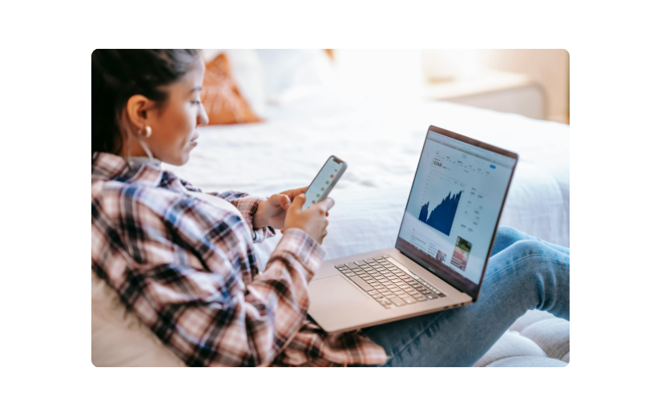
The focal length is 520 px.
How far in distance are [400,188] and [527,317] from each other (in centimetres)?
43

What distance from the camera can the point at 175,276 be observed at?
64 cm

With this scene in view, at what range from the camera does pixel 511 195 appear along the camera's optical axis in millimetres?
1317

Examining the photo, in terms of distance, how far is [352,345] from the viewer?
0.78 m

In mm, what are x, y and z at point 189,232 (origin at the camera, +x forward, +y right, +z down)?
(667, -181, 32)

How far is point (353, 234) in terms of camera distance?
1.14 m

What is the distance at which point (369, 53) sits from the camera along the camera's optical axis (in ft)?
9.36

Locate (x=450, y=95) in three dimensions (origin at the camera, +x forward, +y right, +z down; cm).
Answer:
(295, 68, -64)

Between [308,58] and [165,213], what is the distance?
1900 millimetres

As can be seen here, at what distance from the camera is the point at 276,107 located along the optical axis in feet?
7.29

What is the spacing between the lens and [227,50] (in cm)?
209

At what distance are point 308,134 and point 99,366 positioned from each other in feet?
4.00

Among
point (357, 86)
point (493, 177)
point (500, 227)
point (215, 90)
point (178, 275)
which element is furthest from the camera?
point (357, 86)

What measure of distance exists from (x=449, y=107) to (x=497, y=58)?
4.22 feet

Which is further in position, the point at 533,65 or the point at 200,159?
the point at 533,65

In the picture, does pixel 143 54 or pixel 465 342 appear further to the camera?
pixel 465 342

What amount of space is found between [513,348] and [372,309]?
41cm

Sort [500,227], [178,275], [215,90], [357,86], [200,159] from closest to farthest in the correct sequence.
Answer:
[178,275], [500,227], [200,159], [215,90], [357,86]

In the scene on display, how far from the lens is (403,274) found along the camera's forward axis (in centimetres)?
89

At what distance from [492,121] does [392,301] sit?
1.31 m

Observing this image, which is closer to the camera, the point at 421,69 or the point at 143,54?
the point at 143,54

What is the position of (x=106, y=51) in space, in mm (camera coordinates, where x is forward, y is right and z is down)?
(694, -299, -209)

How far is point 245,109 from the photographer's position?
200cm
